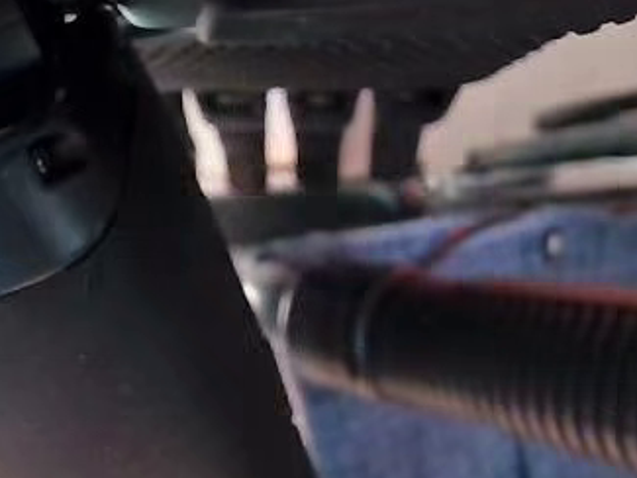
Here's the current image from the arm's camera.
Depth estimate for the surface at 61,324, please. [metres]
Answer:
0.059 metres
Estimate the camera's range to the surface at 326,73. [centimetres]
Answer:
9.3 centimetres
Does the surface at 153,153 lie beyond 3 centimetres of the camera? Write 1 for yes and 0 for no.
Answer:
1
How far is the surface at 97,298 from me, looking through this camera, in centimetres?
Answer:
6.0 centimetres
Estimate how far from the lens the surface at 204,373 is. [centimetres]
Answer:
6.8 centimetres
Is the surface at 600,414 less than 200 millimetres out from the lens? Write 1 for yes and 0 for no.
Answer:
1
